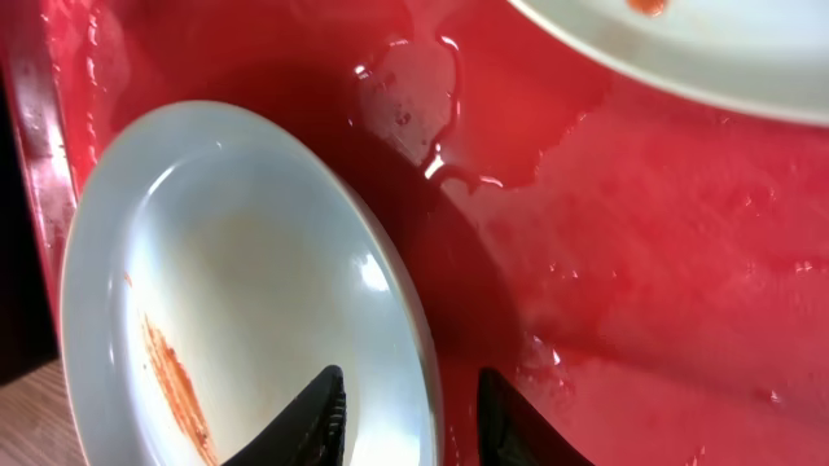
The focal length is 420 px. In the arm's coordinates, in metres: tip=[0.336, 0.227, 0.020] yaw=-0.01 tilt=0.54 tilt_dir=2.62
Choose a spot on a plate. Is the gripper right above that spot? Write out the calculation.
Plate: pixel (237, 284)
Going straight down, the gripper lands at: (440, 355)
Gap right in the picture ≈ -0.081 m
Gap up in the picture ≈ 0.006 m
Picture right, in the arm's axes = (cos(yaw), sin(yaw)) = (cos(-0.01), sin(-0.01)) = (1.000, -0.010)
Picture up, in the arm's axes = (-sin(yaw), cos(yaw)) = (0.010, 1.000)
Move = gap right * picture right + gap up * picture up = -0.081 * (1.000, -0.010) + 0.006 * (0.010, 1.000) = (-0.081, 0.007) m
Goal = tip + move = (0.336, 0.227) + (-0.081, 0.007) = (0.255, 0.234) m
Length of the move = sqrt((-0.081)^2 + 0.007^2) = 0.081 m
Lined up (within 0.02 m)? 0.081 >= 0.02, so no
